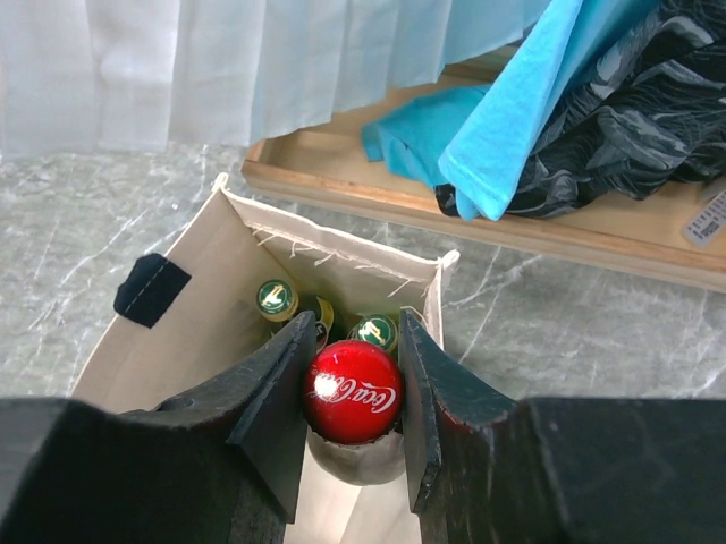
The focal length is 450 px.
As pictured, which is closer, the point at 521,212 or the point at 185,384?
the point at 185,384

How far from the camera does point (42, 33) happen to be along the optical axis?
0.821ft

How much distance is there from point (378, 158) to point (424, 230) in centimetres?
10.5

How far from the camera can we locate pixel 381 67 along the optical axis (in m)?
0.410

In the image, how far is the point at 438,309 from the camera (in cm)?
21.9

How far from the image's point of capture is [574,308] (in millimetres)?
482

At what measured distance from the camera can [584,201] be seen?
0.439m

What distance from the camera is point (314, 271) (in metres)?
0.302

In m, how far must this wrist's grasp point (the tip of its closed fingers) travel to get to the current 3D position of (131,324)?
0.157

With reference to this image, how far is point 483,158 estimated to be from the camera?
11.16 inches

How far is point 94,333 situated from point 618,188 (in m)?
0.549

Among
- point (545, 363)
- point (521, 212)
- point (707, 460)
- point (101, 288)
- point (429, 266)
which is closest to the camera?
point (707, 460)

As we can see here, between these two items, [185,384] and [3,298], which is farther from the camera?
[3,298]

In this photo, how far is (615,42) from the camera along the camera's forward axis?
23.5 cm

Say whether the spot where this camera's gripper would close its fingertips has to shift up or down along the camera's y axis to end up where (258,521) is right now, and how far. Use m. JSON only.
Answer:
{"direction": "down", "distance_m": 0.025}

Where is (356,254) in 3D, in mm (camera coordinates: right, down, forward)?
(-8, -9, 253)

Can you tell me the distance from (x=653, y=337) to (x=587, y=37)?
1.242 ft

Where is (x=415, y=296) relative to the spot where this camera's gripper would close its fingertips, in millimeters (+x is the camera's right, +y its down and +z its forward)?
(32, -2, 118)

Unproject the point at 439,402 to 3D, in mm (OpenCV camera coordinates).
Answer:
(12, 23, 76)

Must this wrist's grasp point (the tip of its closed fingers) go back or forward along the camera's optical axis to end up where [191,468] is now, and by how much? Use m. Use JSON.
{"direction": "back", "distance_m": 0.098}

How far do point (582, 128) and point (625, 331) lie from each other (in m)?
0.263

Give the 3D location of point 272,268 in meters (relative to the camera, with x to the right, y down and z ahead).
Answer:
(-0.070, -0.001, 0.317)

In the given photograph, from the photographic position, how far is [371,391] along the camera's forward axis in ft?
0.369

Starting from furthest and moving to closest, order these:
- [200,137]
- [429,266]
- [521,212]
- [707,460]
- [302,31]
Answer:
[521,212], [200,137], [302,31], [429,266], [707,460]

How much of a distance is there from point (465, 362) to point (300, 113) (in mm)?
298

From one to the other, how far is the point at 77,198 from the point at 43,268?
0.093m
